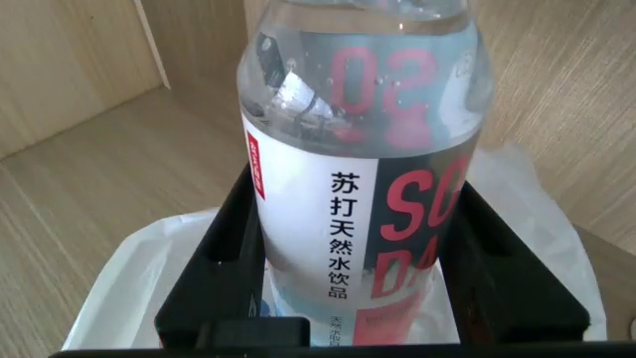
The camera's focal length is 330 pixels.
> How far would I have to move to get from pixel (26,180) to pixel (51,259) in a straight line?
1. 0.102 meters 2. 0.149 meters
1. 0.102 meters
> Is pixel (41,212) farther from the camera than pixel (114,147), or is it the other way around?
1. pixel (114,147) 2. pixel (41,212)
1. pixel (114,147)
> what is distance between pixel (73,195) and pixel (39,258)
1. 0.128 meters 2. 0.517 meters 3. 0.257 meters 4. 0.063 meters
4. 0.063 meters
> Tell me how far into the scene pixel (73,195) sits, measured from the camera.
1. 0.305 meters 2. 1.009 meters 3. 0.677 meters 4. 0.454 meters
1. 0.305 meters
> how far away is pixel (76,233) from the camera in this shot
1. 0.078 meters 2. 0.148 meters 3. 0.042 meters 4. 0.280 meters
4. 0.280 meters
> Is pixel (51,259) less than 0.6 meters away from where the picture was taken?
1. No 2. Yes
2. Yes
